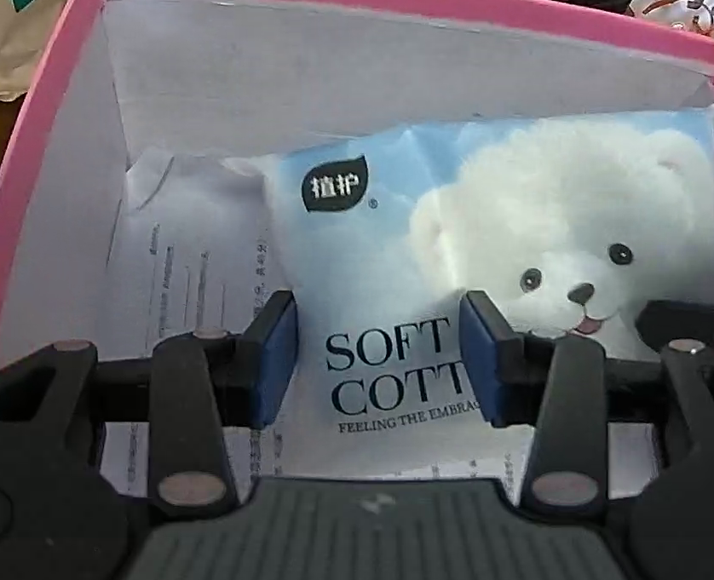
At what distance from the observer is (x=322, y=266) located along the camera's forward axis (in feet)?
0.509

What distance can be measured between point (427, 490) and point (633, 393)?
4.5 centimetres

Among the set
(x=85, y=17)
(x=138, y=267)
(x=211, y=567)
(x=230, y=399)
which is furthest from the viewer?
(x=138, y=267)

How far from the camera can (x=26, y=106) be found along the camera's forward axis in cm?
11.7

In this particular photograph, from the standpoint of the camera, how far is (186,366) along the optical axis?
0.097 meters

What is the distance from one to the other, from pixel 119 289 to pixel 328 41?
110 millimetres

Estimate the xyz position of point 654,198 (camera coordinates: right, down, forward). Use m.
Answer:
(0.076, -0.021, 0.149)

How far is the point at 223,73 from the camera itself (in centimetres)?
17.9

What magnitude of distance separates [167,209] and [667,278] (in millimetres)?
168

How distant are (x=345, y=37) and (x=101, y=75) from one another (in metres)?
0.071

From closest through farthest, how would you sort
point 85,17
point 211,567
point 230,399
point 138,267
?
point 211,567, point 230,399, point 85,17, point 138,267

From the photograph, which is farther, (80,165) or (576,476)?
(80,165)

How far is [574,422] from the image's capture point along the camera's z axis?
7.5 centimetres

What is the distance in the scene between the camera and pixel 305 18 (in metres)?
0.160

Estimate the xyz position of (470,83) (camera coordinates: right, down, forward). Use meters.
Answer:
(0.034, -0.061, 0.180)

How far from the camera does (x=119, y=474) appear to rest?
18.4cm

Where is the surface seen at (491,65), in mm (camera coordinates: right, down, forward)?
(39, -65, 174)

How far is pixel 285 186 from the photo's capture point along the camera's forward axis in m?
0.160

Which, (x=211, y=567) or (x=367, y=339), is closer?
(x=211, y=567)

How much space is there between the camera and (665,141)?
147mm

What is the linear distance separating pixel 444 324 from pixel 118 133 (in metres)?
0.121

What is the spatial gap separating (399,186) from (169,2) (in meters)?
0.079

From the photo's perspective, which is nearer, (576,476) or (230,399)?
(576,476)
